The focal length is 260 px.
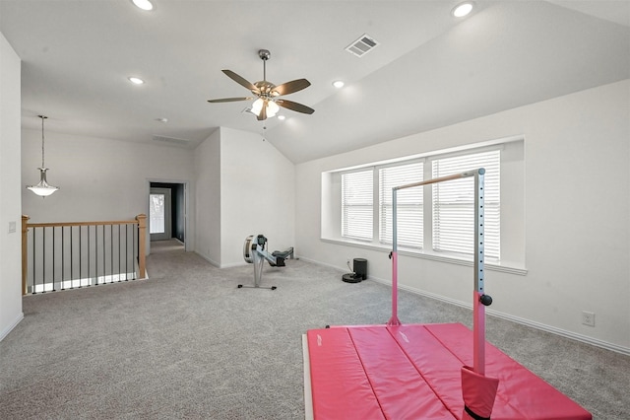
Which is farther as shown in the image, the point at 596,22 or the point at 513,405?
the point at 596,22

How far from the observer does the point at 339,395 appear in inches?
66.4

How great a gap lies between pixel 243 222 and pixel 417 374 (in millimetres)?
4912

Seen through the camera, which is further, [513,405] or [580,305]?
[580,305]

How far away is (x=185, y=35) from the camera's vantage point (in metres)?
2.68

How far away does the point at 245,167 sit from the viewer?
20.0 feet

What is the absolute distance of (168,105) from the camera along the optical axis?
456 cm

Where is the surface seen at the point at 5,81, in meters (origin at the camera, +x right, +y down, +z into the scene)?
(-3.26, -1.35, 2.71)

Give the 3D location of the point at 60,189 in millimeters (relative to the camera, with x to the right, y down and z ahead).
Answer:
(-6272, -497, 6344)

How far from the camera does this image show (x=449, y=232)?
3.96 meters

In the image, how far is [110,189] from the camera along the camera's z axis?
6.91 metres

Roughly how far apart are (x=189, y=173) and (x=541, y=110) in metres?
8.21

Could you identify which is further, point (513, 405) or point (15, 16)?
point (15, 16)

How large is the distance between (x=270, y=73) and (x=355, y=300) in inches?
132

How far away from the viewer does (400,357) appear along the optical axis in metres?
2.14

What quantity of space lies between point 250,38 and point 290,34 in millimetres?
444

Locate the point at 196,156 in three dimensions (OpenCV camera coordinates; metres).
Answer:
(-3.55, -1.61, 7.70)

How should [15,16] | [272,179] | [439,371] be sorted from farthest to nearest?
[272,179]
[15,16]
[439,371]

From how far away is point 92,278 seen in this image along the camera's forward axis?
21.4 ft

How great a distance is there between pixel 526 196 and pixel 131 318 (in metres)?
4.91

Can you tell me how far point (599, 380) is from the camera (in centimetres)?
202

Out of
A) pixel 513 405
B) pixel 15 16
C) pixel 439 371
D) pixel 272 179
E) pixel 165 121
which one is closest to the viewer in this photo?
pixel 513 405

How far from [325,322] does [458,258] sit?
6.89ft
